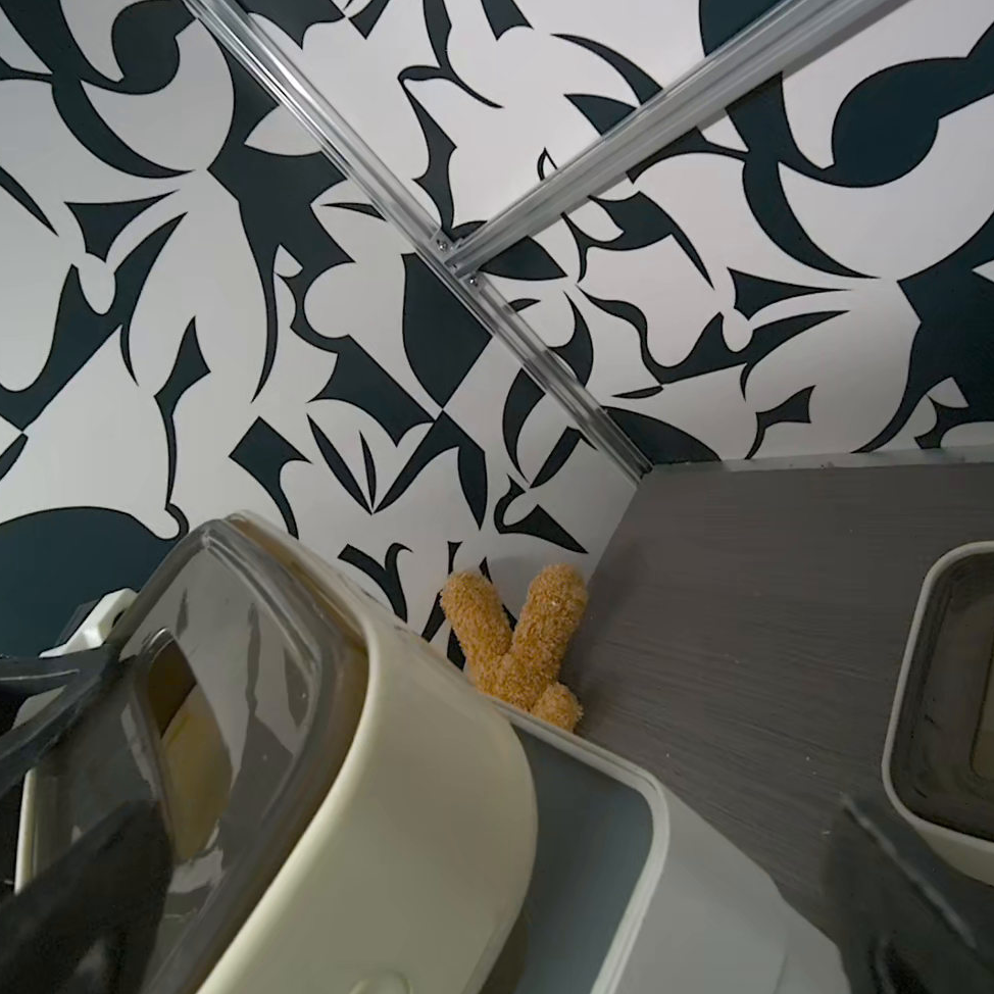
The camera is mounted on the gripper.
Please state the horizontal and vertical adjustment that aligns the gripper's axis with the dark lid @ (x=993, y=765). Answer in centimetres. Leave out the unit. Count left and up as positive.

(-29.0, -25.8)

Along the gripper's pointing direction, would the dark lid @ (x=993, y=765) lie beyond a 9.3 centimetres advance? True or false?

True.

